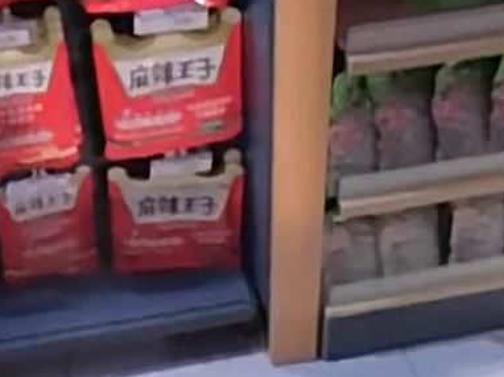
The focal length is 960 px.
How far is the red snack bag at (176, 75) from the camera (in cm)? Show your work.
Edges: (109, 22), (110, 161)
Actual size ≈ 23.1 cm
Size in pixels = sqrt((110 - 109)^2 + (161 - 22)^2) = 139 px
Depth = focal length * actual size / size in pixels = 960 * 23.1 / 139 = 159.5 cm
